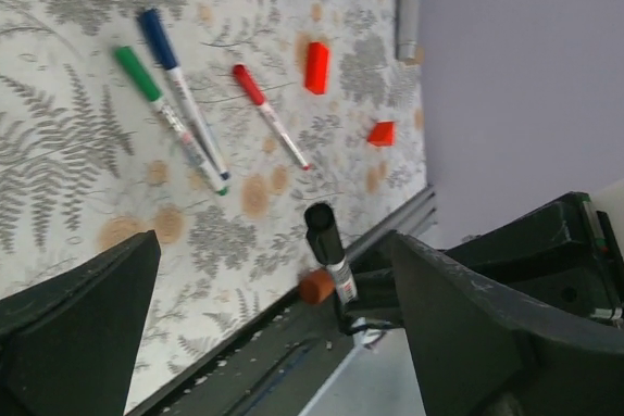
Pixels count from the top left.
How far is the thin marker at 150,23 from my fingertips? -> 229 mm
